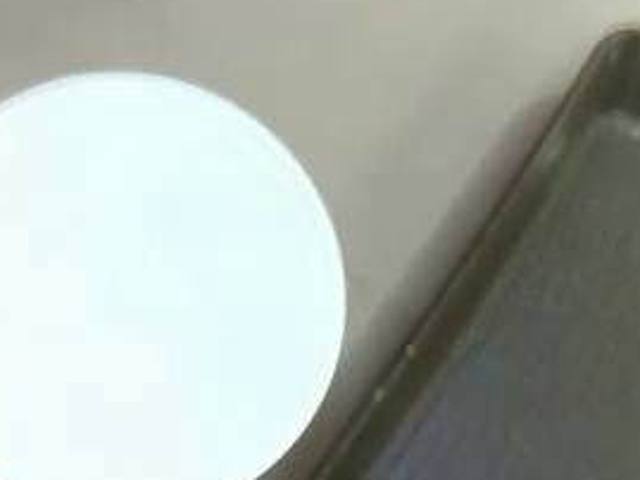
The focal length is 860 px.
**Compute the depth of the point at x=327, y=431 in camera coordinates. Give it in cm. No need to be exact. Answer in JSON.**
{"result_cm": 26}

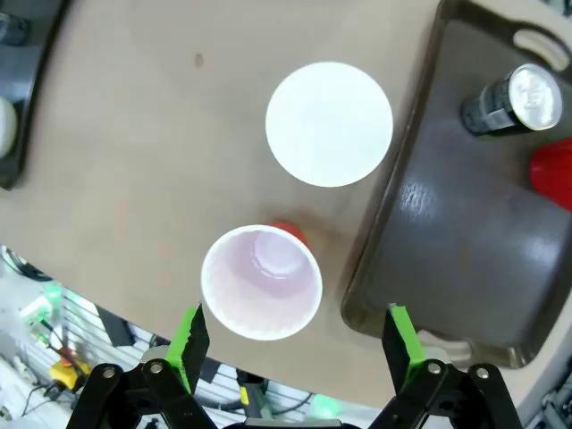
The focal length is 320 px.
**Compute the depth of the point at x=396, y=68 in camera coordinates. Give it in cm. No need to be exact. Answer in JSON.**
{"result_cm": 30}

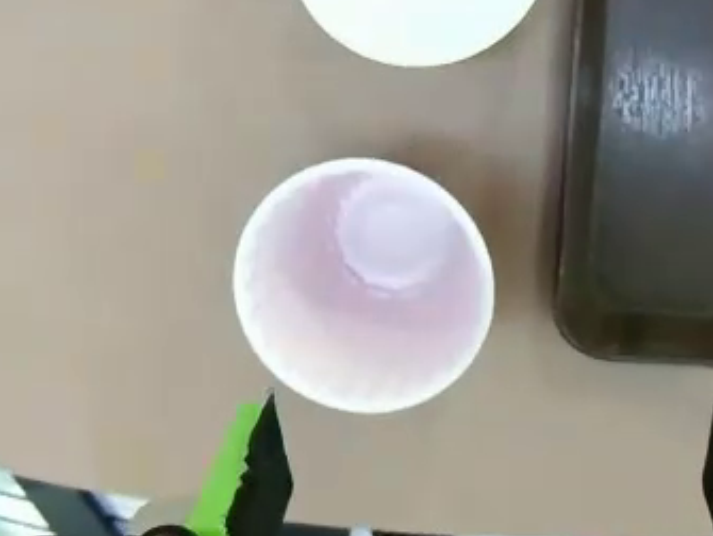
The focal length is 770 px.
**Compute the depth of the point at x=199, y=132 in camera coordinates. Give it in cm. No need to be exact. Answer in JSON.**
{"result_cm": 39}

